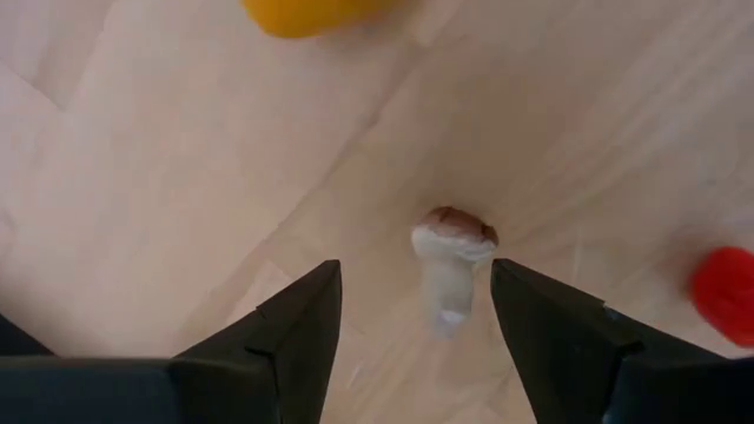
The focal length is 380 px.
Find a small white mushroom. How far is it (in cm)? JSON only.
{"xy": [454, 240], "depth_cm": 10.8}
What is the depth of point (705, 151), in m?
0.104
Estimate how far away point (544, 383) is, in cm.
7.8
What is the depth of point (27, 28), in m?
0.132
